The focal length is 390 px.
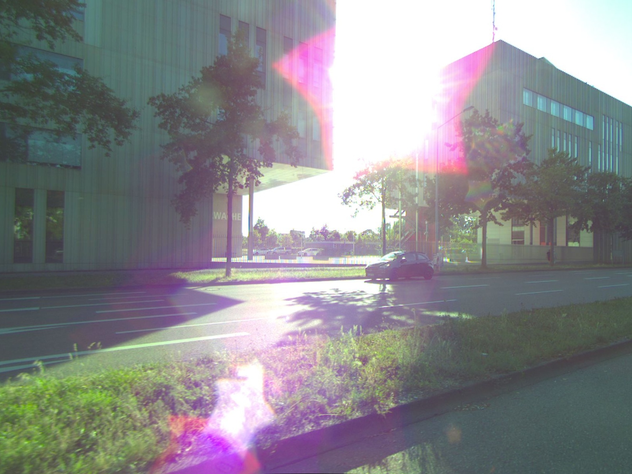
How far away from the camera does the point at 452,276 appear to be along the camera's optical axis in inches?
799

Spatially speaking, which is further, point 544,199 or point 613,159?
point 613,159

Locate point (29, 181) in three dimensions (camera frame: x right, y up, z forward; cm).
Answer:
(-1464, 275, 1984)

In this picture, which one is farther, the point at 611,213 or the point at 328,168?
the point at 611,213

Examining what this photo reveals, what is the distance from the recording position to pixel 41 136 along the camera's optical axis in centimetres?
2030

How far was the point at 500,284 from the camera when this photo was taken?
15.5 m

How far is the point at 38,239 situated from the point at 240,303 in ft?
53.8

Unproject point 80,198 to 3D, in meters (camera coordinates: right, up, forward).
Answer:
(-12.78, 2.00, 21.10)

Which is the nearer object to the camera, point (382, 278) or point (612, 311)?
point (612, 311)

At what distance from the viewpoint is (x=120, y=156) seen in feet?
72.7

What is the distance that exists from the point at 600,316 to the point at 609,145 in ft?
216

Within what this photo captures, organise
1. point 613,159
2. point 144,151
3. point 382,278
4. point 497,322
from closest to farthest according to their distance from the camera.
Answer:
point 497,322 < point 382,278 < point 144,151 < point 613,159

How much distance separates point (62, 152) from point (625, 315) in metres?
24.3

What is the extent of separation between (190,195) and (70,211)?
742 cm

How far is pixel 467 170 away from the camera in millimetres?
26994

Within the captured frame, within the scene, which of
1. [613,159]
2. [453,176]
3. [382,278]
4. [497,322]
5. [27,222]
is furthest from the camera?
[613,159]

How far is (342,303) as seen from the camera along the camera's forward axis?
977 centimetres

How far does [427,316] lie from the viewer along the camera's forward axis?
7.69 metres

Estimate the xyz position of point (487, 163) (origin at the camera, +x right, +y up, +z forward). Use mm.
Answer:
(12561, 5172, 28566)

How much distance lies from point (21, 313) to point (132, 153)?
16.0 m

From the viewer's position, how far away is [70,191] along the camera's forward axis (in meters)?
20.8

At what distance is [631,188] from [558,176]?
21.6 meters

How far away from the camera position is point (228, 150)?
18189mm
